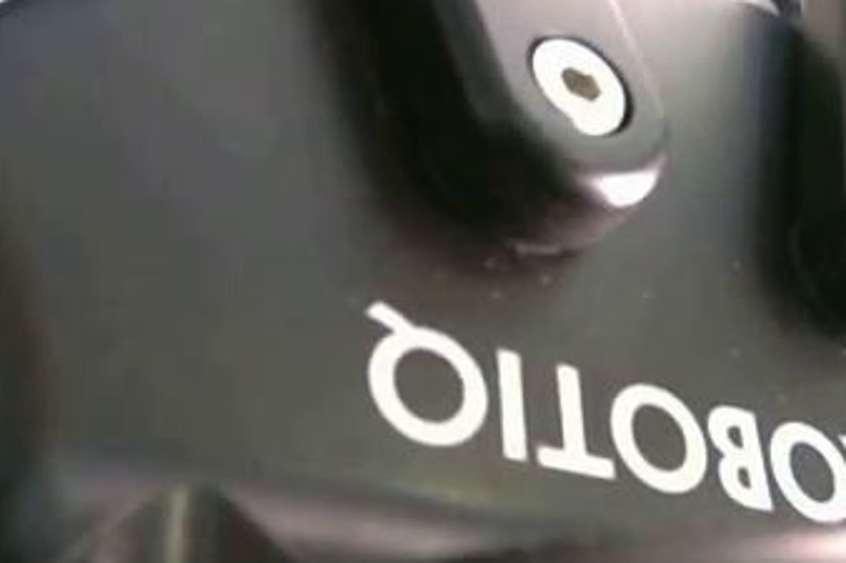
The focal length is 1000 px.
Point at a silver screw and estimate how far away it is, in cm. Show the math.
Location: (579, 81)
Edge pixels: (540, 43), (623, 126)
Apparent size = sqrt((623 - 540)**2 + (126 - 43)**2) = 117 px
Actual size ~ 1.0 cm
Distance from the camera = focal length * actual size / apparent size = 1000 * 1.0 / 117 = 8.5 cm
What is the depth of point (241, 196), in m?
0.07
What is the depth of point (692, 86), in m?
0.10
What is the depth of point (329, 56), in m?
0.08
